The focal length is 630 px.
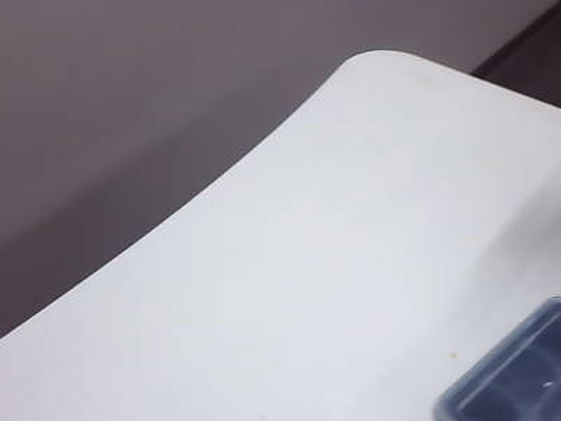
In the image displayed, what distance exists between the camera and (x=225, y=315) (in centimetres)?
38.4

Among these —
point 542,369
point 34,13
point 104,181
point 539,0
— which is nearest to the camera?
point 542,369

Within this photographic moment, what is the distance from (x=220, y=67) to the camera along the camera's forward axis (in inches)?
35.25

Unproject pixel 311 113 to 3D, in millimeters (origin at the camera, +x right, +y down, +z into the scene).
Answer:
(26, -82, 539)

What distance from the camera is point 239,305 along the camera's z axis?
0.389m

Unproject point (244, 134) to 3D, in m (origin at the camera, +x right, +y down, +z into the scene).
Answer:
(-0.057, -0.120, 1.014)

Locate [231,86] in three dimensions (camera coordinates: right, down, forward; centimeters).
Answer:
(-7.1, -18.1, 93.2)

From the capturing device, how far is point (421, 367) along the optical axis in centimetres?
35.3

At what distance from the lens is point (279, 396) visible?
34.1 cm

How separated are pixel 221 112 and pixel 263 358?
633 millimetres

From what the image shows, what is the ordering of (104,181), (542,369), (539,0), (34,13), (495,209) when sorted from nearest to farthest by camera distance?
(542,369), (495,209), (34,13), (104,181), (539,0)

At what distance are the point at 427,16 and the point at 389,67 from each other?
73.9cm

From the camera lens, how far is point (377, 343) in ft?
1.197

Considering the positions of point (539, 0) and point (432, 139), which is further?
point (539, 0)

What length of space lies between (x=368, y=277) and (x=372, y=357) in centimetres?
6.1

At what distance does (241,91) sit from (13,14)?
0.375 m

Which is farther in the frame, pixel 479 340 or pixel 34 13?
pixel 34 13

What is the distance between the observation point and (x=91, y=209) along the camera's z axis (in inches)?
33.38

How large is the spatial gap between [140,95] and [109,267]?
441 millimetres

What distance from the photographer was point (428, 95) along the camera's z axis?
564 mm

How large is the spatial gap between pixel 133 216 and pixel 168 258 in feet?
1.687

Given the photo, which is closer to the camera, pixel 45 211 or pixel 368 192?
pixel 368 192

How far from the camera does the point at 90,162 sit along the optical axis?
0.806m
